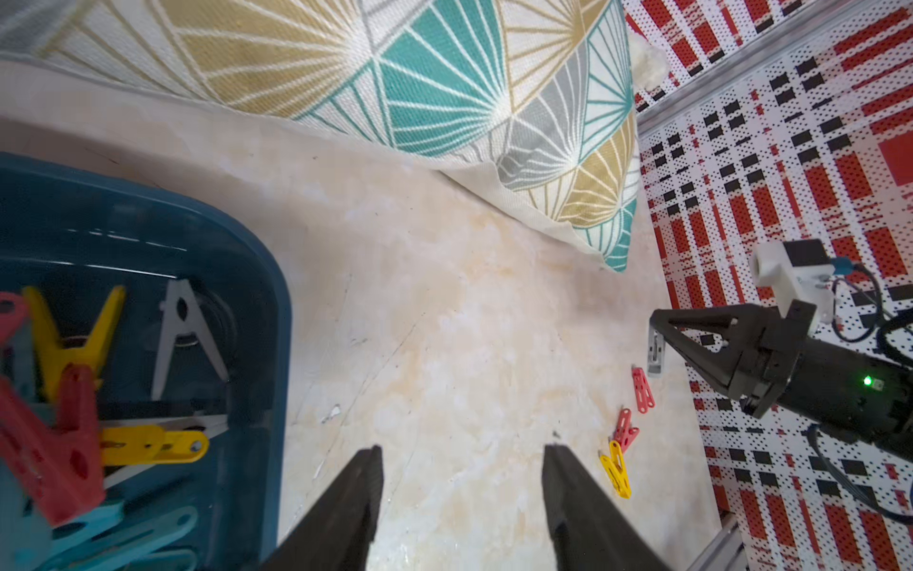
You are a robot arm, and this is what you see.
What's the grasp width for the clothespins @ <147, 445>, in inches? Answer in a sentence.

The true width of the clothespins @ <147, 445> is 0.7 in.

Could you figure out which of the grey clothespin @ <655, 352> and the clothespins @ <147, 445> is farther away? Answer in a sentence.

For the grey clothespin @ <655, 352> versus the clothespins @ <147, 445>, the deeper object is the grey clothespin.

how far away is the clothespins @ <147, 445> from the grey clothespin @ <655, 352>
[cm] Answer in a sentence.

The real-world distance between the grey clothespin @ <655, 352> and the clothespins @ <147, 445> is approximately 37.0 cm.

